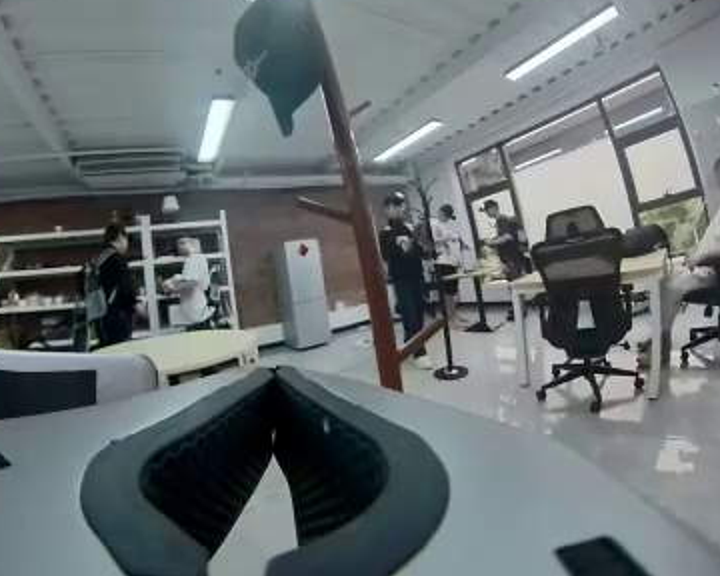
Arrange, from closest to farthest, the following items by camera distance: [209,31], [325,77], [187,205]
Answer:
[325,77] → [209,31] → [187,205]

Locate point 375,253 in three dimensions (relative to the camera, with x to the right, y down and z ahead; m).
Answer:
(0.022, -0.048, 0.429)

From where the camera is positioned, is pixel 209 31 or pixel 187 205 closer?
pixel 209 31

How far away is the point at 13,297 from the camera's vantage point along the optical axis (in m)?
1.971

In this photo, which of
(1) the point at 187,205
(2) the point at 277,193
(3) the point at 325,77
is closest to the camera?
(3) the point at 325,77

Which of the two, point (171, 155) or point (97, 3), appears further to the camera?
point (171, 155)

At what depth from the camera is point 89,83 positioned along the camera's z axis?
134.2 centimetres

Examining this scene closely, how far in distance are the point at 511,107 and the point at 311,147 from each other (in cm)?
279.1

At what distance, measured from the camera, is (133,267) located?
2703 millimetres

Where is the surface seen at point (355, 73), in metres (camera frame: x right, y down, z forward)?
(0.049, -1.933, 2.340)

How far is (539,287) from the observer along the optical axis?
1.841 m

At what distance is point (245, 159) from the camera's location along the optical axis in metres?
3.609

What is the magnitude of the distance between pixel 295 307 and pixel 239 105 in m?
2.535

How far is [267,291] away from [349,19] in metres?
3.429

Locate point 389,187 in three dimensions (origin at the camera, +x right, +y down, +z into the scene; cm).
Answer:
(53.1, -166.4, 494.5)

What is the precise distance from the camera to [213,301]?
2.651m

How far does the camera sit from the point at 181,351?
1.264m

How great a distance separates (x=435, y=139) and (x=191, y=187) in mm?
3626

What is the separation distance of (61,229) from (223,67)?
2579 millimetres

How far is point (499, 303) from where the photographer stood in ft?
15.289

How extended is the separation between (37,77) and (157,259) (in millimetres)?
2192

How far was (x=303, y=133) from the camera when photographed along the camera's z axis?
10.767 feet

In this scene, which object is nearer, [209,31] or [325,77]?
[325,77]
